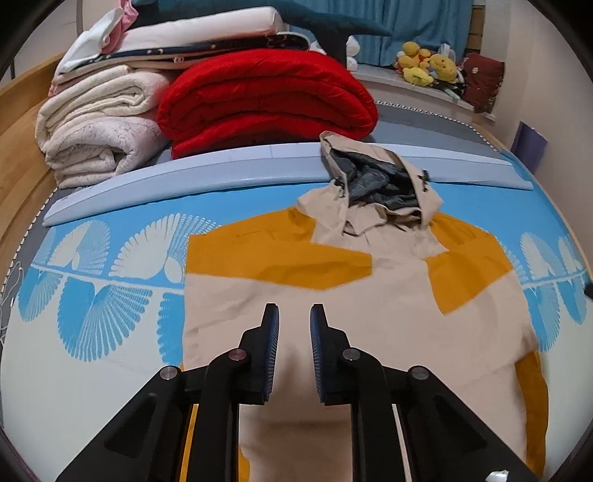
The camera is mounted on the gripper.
Which has the lower depth value, the spot at column 145, row 241 or the pale blue foam strip at column 222, row 167? Between the spot at column 145, row 241 and the pale blue foam strip at column 222, row 167, the lens is nearest to the spot at column 145, row 241.
distance from camera to the red quilt at column 267, row 100? Roughly is fine. From where the picture was taken, the red quilt at column 267, row 100 is about 451 millimeters away.
Where along the depth axis is the spot at column 437, row 277, counting from the camera? Roughly is fine. The distance from the camera to the spot at column 437, row 277 comes out to 302 millimeters.
depth from camera for the spot at column 354, row 136
Roughly is fine. Judging by eye, the spot at column 354, row 136 is 538 millimeters from the camera.
How do the spot at column 191, row 221 and the spot at column 419, row 146 compare, which is closer to the camera? Of the spot at column 191, row 221 and the spot at column 419, row 146, nearest the camera position is the spot at column 191, row 221.
